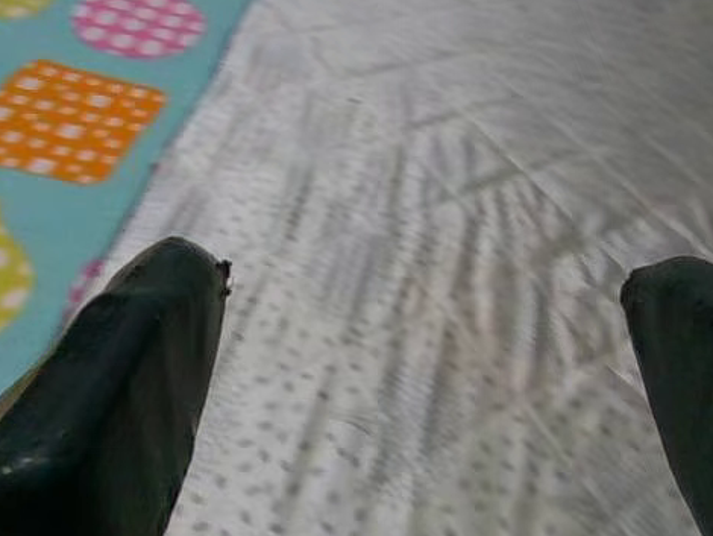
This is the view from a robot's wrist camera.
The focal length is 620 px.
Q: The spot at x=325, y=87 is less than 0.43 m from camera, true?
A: no
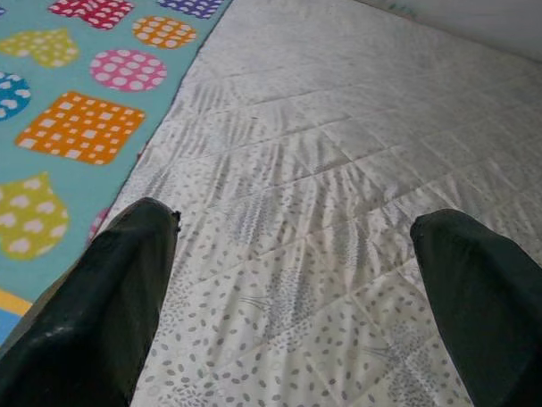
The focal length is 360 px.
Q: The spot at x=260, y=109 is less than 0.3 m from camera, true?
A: no
